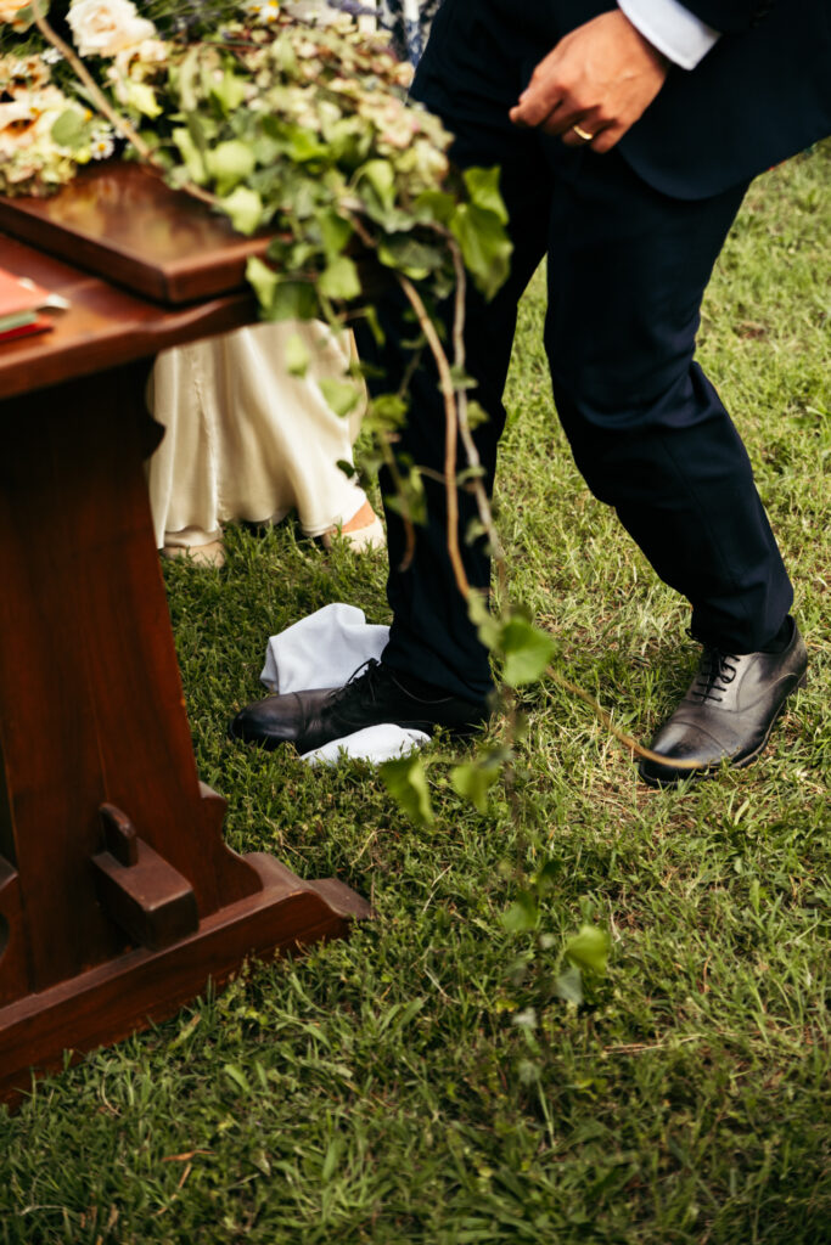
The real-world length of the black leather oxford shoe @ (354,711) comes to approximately 1 ft.
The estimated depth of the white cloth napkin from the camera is 7 ft.
